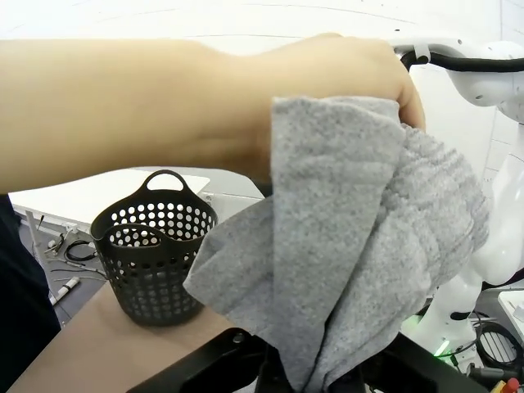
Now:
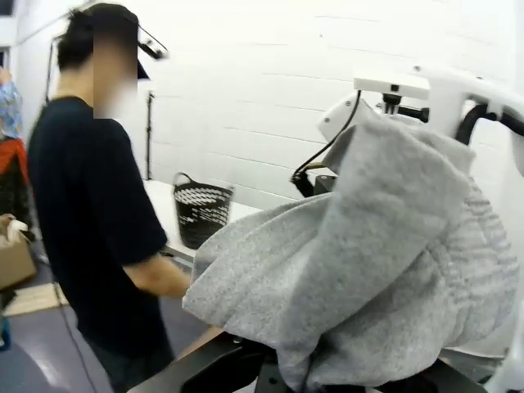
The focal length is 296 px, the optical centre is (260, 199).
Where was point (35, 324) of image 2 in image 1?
out of view
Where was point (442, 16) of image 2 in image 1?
out of view
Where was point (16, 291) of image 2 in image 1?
out of view
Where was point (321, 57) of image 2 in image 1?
[212, 15]
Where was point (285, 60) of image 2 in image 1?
[176, 23]
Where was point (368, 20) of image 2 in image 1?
out of view
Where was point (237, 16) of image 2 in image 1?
out of view
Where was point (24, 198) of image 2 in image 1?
out of view
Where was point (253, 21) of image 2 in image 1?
out of view
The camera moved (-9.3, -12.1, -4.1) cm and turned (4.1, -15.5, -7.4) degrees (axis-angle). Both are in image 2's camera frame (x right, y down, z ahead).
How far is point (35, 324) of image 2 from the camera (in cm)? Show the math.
In image 1: out of view, so can't triangulate
Depth ≈ 150.9 cm
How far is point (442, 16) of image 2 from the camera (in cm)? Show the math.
In image 1: out of view, so can't triangulate
Depth ≈ 121.4 cm
